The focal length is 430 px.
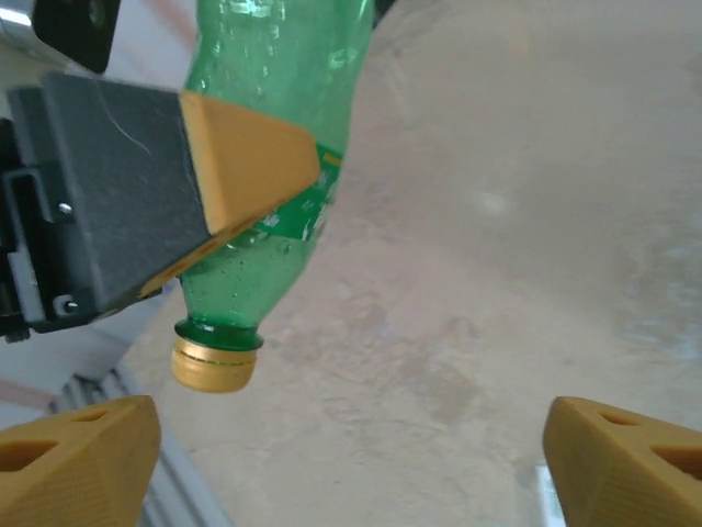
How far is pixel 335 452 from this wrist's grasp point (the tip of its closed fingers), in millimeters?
297

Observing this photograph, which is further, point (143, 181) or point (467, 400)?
point (467, 400)

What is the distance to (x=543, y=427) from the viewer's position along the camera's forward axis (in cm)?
29.4

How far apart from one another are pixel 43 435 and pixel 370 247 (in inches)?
15.57

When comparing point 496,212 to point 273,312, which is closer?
point 496,212

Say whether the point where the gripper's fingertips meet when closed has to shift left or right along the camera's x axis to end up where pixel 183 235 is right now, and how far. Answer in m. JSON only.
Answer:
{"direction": "left", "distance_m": 0.042}

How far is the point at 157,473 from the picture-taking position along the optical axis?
0.450 metres

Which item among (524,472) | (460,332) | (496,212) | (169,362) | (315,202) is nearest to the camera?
(315,202)

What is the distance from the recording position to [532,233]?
37.2cm

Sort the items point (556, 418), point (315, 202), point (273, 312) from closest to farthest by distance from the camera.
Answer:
point (556, 418), point (315, 202), point (273, 312)

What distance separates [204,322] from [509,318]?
267mm

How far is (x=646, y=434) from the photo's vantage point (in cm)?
7.3

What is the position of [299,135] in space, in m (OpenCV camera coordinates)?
(-0.014, -0.037, 0.126)

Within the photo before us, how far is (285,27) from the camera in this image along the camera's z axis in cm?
13.3

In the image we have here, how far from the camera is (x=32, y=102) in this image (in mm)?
109

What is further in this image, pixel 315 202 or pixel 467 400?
pixel 467 400

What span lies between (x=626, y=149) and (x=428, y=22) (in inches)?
14.92

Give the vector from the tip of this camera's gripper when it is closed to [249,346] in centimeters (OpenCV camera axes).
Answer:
(-3.5, -0.4, 5.7)

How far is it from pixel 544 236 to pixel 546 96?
172mm

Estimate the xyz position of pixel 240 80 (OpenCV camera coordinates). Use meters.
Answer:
(-0.034, -0.056, 0.134)

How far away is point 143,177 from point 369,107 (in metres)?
0.526

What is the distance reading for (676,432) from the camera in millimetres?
74

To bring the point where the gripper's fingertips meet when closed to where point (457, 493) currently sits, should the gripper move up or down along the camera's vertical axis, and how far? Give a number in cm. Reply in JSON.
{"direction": "down", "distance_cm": 12.9}

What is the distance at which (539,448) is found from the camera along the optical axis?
0.950 feet

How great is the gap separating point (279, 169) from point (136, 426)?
72 mm

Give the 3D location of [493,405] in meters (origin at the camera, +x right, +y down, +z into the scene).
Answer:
(0.107, 0.107, 0.318)

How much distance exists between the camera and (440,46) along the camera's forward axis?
1.900 feet
